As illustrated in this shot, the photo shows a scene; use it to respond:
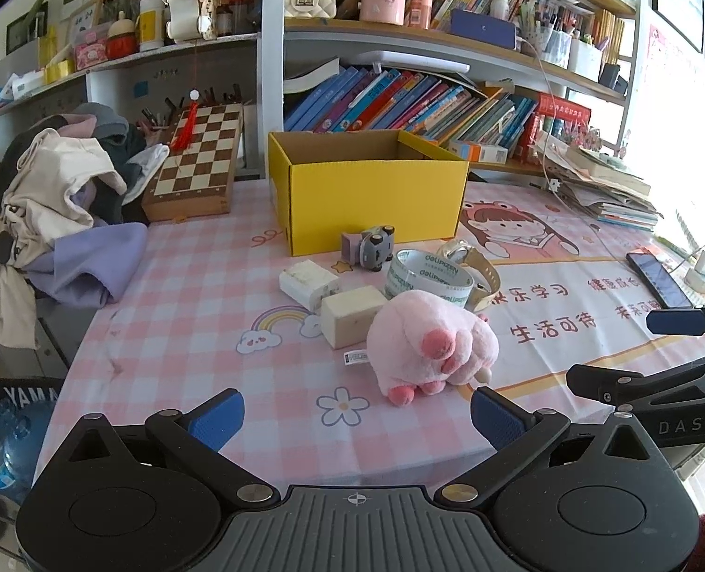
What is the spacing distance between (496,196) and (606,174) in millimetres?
282

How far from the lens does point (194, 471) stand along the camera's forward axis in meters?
0.06

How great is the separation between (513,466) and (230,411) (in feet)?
0.32

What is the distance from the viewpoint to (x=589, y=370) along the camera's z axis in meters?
0.15

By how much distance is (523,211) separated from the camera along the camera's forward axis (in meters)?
0.62

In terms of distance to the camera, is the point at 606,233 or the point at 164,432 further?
the point at 606,233

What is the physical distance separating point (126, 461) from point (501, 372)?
0.30 metres

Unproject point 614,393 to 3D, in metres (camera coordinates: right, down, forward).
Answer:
(0.124, 0.049, 0.125)

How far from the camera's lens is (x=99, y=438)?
0.07 metres

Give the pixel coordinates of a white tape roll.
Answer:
[428,278]

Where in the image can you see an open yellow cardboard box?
[371,203]

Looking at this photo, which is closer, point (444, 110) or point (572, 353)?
point (572, 353)

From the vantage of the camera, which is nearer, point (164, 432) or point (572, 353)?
point (164, 432)

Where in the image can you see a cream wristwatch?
(481, 277)

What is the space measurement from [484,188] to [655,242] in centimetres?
46.6

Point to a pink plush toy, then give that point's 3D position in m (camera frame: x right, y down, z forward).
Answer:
(428, 345), at (0.049, 0.038, 0.220)

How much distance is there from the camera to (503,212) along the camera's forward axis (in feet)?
1.98

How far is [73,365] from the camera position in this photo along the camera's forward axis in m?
0.26

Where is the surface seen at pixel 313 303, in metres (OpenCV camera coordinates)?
(-0.038, 0.017, 0.337)

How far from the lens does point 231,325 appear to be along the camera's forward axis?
1.059ft

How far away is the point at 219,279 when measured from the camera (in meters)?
0.38

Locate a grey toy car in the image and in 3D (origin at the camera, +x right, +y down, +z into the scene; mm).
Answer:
[375,252], at (25, -38, 392)

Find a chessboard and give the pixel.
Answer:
[195,161]
